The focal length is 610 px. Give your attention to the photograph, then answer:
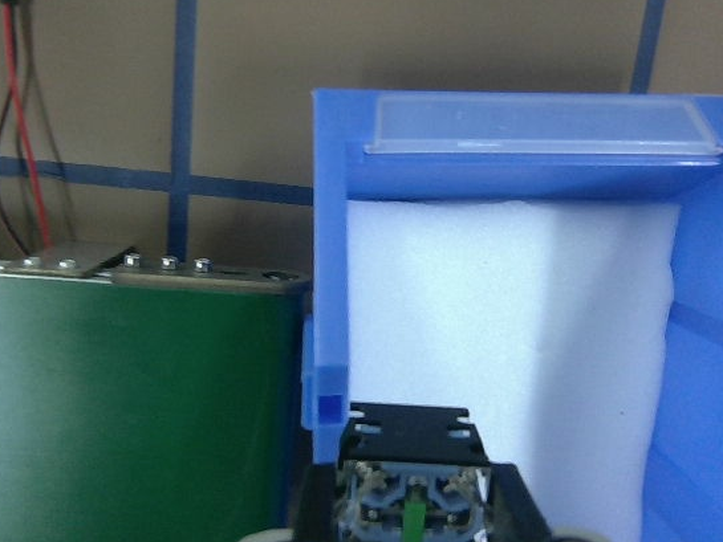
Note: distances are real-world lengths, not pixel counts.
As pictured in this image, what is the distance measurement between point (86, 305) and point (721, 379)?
0.286 m

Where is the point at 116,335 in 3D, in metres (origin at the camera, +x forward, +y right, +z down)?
(0.260, -0.104, 0.027)

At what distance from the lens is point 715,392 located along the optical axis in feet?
0.941

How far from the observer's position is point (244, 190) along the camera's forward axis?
32.1 cm

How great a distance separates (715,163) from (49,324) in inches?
11.67

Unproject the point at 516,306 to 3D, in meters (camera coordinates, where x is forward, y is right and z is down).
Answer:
(0.313, 0.079, 0.018)

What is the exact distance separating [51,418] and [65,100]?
0.154 metres

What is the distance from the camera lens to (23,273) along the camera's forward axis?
0.254 m

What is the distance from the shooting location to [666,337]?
322 mm

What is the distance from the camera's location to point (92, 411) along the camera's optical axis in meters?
0.266

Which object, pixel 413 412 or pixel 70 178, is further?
pixel 70 178

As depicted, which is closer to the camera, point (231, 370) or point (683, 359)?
point (231, 370)

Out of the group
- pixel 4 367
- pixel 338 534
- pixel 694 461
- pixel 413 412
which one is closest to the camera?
pixel 338 534

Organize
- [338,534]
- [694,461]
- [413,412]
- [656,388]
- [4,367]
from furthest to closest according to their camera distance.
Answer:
[656,388] → [694,461] → [4,367] → [413,412] → [338,534]

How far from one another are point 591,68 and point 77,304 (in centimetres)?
27.5

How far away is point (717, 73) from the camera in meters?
0.326

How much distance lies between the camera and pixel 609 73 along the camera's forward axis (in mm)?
322

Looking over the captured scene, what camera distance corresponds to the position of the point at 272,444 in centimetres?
27.5

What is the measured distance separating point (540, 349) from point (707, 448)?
0.295 ft

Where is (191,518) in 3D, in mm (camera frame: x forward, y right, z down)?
(279, -77, 113)

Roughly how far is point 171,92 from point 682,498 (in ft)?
1.080

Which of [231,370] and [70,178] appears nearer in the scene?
[231,370]

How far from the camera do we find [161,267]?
0.880 ft
